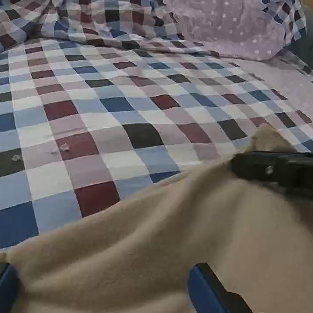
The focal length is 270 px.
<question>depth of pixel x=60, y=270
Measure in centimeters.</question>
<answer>10.2 cm</answer>
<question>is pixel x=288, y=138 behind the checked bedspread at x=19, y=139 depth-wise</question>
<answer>yes</answer>
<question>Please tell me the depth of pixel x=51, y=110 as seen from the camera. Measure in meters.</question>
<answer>0.212 m</answer>
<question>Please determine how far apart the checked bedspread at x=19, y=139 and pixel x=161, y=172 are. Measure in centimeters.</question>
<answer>10.5 cm</answer>
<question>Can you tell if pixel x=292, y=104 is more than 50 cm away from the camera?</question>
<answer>no</answer>
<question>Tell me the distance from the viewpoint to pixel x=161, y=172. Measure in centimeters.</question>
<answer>17.6 cm</answer>
